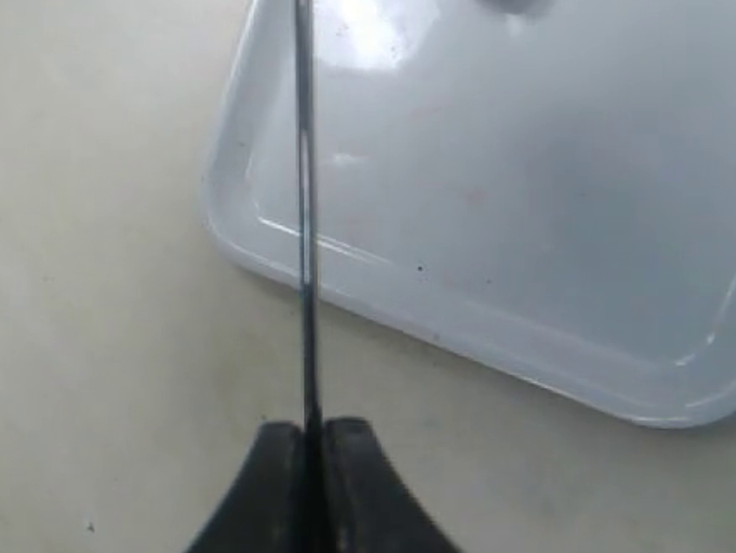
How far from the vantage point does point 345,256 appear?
29.0 centimetres

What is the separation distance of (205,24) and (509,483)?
0.204 m

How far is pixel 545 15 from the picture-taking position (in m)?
0.270

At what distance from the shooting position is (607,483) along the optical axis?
0.257m

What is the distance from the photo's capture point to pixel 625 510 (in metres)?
0.254

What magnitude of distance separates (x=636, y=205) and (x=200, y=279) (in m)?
0.158

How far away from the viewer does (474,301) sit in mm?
273

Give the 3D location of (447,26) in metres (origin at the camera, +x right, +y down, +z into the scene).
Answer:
(0.027, -0.085, 0.282)

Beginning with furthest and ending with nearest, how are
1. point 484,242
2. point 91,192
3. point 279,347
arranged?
point 91,192 → point 279,347 → point 484,242

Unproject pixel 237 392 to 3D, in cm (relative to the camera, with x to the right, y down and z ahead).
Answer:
(-4.9, 4.3, 30.7)

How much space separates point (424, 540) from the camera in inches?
3.32

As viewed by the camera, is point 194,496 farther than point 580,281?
Yes

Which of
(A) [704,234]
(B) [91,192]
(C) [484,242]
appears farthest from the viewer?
(B) [91,192]

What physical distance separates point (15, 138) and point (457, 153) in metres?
0.202

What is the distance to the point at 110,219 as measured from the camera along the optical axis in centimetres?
33.5

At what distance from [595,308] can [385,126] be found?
9.3cm

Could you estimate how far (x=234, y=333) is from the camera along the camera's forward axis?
30.9 centimetres

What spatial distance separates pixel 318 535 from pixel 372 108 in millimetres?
209

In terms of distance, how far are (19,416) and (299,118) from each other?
17.8cm

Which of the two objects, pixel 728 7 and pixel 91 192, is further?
pixel 91 192

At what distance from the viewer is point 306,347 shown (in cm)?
29.5

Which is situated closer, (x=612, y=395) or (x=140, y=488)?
(x=612, y=395)

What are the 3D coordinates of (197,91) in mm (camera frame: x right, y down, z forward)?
(-67, -73, 321)
